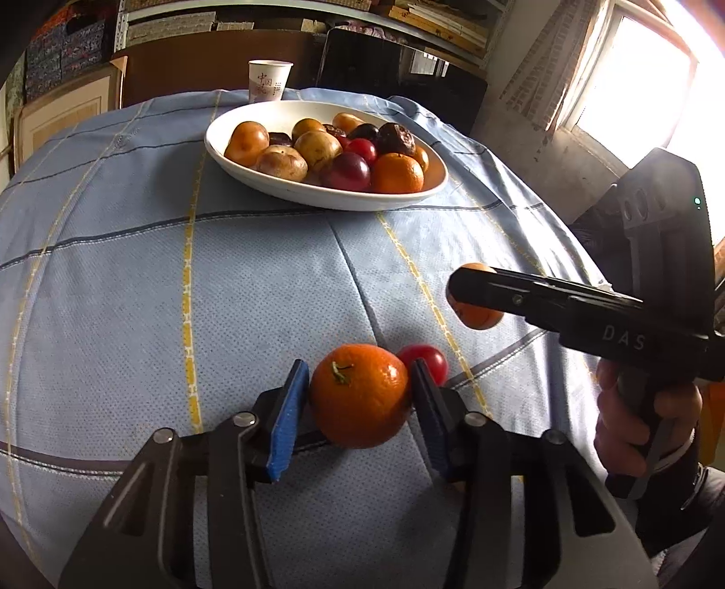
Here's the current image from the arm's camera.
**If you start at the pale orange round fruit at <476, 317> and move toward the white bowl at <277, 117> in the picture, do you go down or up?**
Up.

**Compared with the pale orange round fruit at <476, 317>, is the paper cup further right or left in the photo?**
Left.

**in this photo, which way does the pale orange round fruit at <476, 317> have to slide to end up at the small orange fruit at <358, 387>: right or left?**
Left.

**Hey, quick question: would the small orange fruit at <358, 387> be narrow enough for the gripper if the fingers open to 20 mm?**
No.

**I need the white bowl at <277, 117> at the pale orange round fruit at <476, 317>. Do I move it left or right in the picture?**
Right.

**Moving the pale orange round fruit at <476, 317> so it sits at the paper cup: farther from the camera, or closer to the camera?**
Farther.

